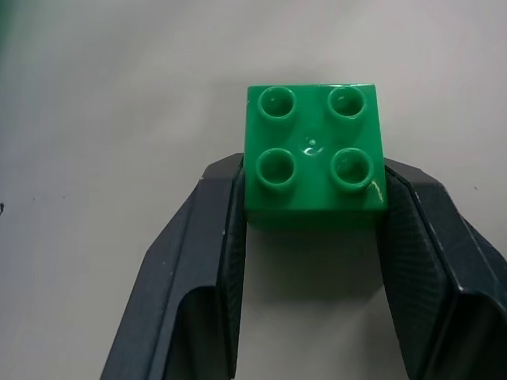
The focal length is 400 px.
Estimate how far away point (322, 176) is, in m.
0.08
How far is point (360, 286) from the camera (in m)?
0.09
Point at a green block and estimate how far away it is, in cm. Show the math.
Position in the image: (313, 157)
Edge pixels: (244, 156), (382, 156)
Size in pixels = 382 - 244 = 138 px
Actual size ≈ 3.0 cm
Distance = focal length × actual size / size in pixels = 400 × 3.0 / 138 = 8.7 cm
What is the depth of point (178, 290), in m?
0.06
